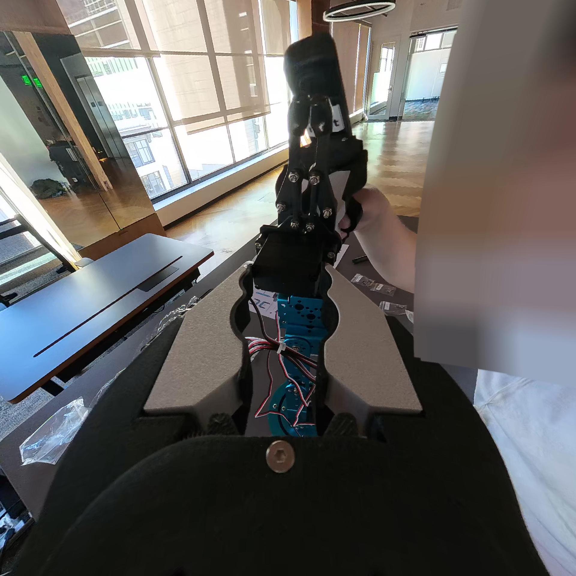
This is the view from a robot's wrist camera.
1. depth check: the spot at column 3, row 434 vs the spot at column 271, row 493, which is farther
The spot at column 3, row 434.
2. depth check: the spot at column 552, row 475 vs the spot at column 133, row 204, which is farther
The spot at column 133, row 204.
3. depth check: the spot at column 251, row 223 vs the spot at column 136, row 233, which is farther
The spot at column 251, row 223.
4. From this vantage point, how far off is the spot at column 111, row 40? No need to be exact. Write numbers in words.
Nine feet.
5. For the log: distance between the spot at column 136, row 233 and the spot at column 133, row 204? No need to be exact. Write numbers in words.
One foot.
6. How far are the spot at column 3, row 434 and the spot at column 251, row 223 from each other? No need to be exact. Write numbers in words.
Ten feet.
